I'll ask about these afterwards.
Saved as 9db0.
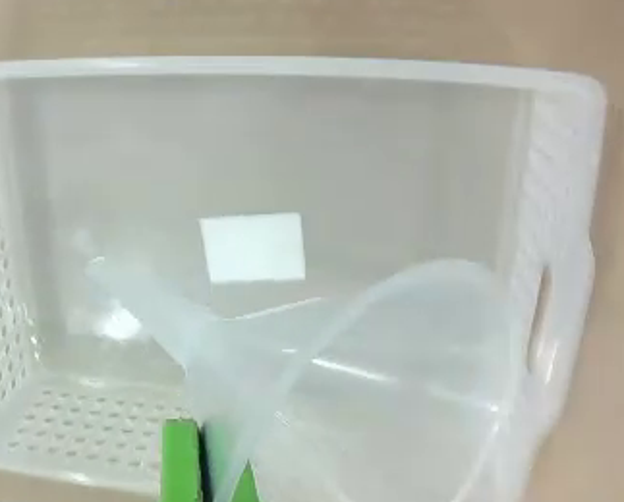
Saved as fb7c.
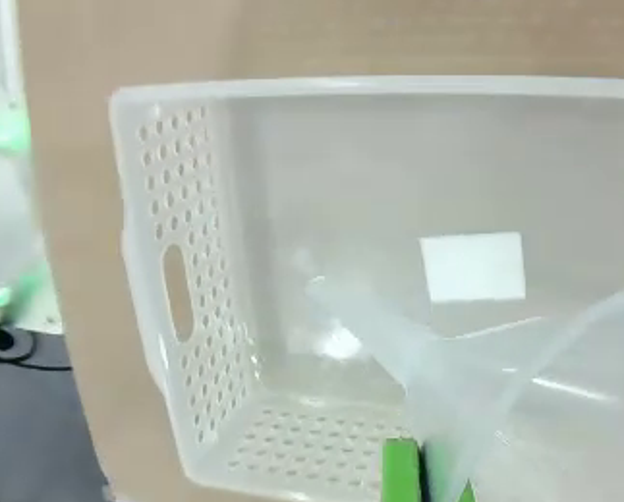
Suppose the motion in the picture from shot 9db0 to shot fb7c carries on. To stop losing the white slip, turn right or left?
Right
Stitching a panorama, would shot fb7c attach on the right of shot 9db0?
No
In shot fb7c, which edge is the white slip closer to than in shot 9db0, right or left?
Right
